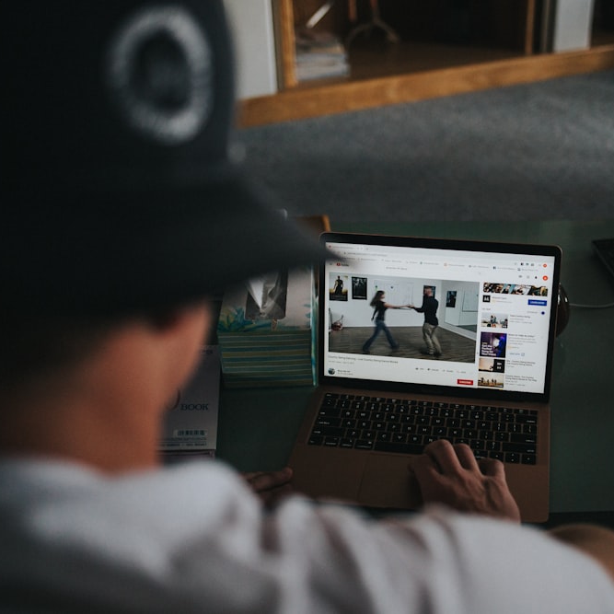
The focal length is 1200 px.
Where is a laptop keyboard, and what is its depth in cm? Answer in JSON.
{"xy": [425, 426], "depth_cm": 145.8}
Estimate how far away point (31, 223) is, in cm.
83.4
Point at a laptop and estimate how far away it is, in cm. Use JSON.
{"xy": [424, 378], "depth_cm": 151.1}
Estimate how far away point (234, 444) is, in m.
1.444
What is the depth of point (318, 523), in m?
0.895
